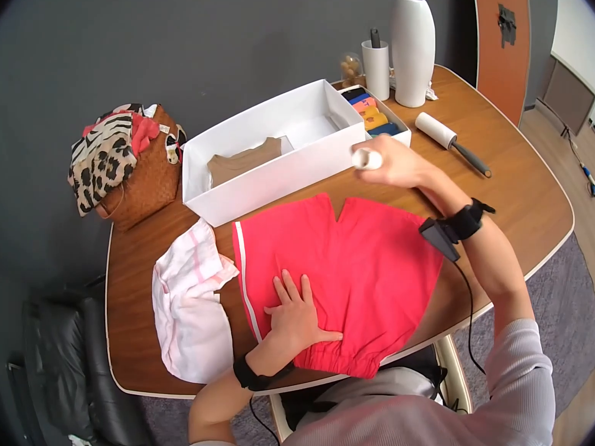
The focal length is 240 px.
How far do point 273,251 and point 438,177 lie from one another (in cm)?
30.7

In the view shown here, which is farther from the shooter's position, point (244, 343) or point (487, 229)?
point (244, 343)

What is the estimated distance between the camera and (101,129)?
1.303 feet

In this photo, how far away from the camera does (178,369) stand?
359 mm

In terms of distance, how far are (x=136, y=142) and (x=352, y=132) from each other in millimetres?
478

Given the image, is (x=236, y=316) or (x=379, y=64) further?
(x=379, y=64)

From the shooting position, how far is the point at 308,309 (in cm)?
34.1

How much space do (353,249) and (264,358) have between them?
0.23 meters

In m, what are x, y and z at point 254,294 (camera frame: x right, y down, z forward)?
(-0.076, 0.129, 0.405)

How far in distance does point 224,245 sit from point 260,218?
95 millimetres

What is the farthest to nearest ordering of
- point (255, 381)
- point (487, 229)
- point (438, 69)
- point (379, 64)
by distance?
point (438, 69)
point (379, 64)
point (255, 381)
point (487, 229)

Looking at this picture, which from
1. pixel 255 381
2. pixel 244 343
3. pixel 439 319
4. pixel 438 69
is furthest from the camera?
pixel 438 69

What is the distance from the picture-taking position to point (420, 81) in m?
0.45

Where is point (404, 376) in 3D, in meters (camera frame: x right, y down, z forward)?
(0.202, 0.290, 0.339)

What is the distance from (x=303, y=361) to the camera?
1.077 feet

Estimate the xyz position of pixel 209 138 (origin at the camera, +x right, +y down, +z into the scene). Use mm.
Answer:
(-220, -212, 532)

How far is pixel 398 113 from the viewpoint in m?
0.52

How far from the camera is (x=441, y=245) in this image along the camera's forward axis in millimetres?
270

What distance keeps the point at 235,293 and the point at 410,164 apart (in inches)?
14.44

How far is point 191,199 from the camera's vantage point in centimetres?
41.8

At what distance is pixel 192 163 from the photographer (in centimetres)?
50.0

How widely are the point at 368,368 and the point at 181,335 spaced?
0.33 m
